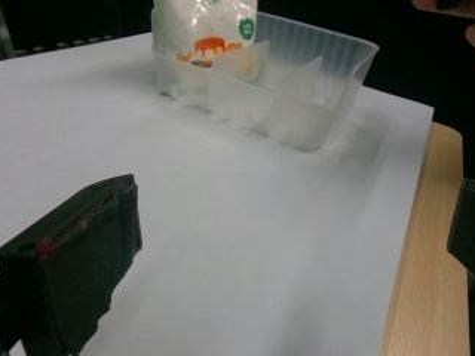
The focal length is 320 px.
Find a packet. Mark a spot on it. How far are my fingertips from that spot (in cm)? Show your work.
Where the fingertips would meet: pixel (291, 199), depth ≈ 11.4 cm
Packet: pixel (208, 25), depth ≈ 37.3 cm
Ahead = object depth − fingertip depth = 37.3 − 11.4 = 25.9 cm
Right of the fingertips ≈ -7.4 cm
Down from the fingertips ≈ -18.5 cm
Total distance = √(ahead² + right² + down²) = √(25.9² + (-7.4)² + (-18.5)²) = 32.7 cm
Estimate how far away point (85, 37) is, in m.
2.259
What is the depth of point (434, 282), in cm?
24.4
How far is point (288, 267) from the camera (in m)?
0.213
